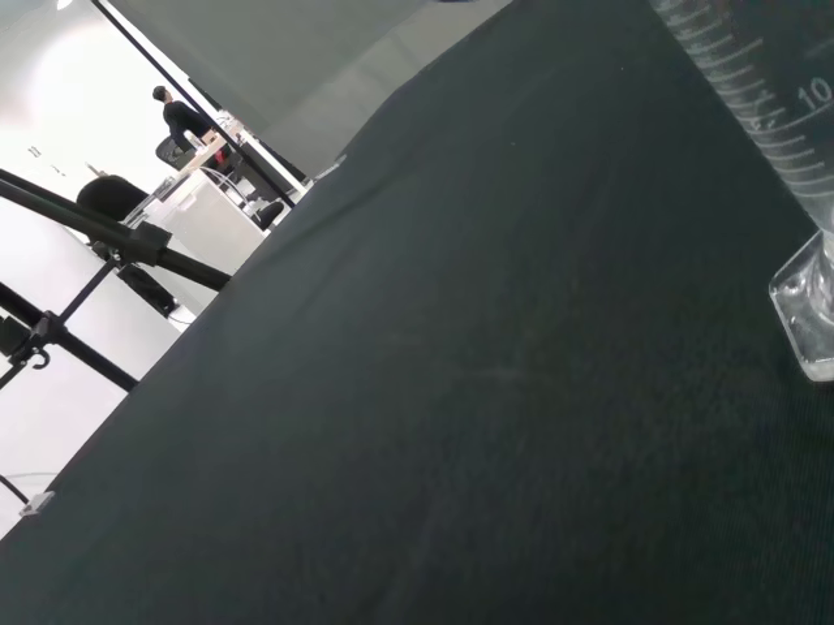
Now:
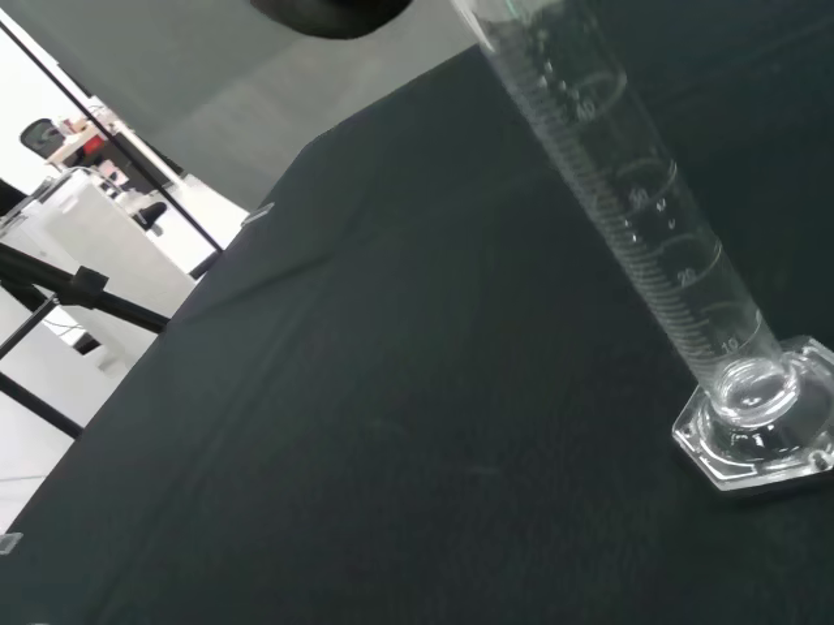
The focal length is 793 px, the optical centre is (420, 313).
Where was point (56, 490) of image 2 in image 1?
[101, 441]
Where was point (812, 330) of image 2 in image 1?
out of view
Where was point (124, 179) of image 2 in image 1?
[251, 188]
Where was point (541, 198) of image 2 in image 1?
[621, 75]
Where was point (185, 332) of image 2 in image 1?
[245, 283]
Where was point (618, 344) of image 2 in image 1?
[703, 199]
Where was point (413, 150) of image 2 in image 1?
[489, 73]
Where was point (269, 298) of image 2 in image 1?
[324, 238]
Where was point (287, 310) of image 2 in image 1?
[338, 244]
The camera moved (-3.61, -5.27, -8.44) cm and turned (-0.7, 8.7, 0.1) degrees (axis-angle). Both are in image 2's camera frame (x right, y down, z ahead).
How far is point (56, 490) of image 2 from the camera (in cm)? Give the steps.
In image 1: (101, 441)
Lens distortion: small
Corrected for the turn = (101, 441) rotated by (0.7, -8.7, -0.1) degrees = (-48, 441)
Shift in x = -48 - 56 = -104 px
Pixels from centre = -48 - 420 = -468 px
Depth = (focal length × move right - pixels from centre × move ahead) / shift = (793 × (-3.61) - (-468) × (-8.44)) / (-104) = (-2862.73 - 3949.92) / (-104) = -6812.65 / (-104) = 65.5 cm
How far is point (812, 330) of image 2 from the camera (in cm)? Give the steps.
In image 1: out of view, so can't triangulate
Estimated depth ≈ 28.6 cm
